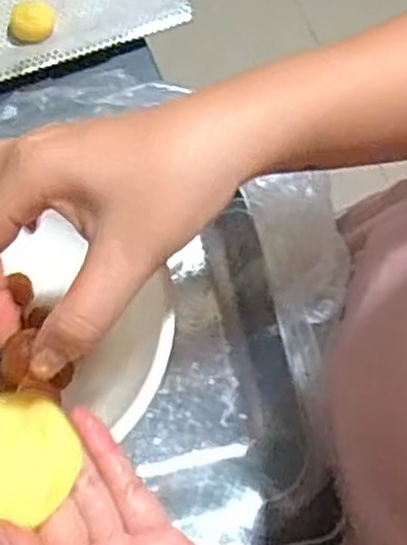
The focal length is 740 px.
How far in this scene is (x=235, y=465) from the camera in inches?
17.92

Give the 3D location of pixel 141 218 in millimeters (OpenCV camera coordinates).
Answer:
(-23, -20, 273)

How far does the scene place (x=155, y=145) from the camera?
0.279 metres

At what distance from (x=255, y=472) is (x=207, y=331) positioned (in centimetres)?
8.7

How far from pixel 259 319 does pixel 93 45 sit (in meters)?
0.216

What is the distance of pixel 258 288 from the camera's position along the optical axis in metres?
0.478

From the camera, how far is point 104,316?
27.0cm

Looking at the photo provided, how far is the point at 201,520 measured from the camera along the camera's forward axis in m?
0.435

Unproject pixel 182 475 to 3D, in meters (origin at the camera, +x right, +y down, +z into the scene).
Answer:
(-0.014, 0.114, 0.457)

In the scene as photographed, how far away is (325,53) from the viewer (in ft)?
1.015

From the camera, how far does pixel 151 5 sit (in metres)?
0.515

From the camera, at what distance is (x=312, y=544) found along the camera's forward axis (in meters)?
0.431

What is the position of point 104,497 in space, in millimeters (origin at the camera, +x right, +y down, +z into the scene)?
(-40, 86, 308)

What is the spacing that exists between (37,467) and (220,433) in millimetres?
197

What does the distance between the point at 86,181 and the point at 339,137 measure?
0.339 ft

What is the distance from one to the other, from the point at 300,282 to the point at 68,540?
0.706 feet

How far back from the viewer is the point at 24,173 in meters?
0.270
